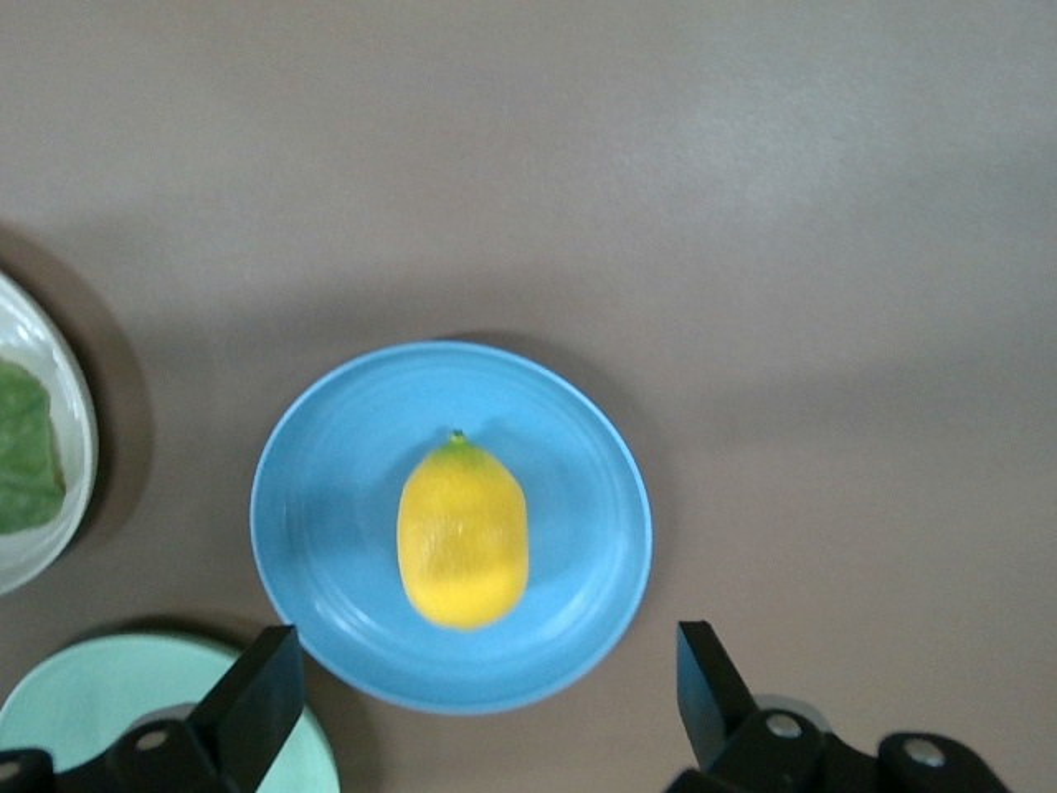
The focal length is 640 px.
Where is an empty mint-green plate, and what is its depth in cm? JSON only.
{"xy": [99, 719], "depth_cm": 37.0}
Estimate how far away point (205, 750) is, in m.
0.106
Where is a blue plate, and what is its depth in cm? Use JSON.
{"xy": [332, 498], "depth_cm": 32.8}
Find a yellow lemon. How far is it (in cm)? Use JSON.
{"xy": [464, 532], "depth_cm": 27.5}
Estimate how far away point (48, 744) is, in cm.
36.9
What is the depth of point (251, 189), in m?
0.303
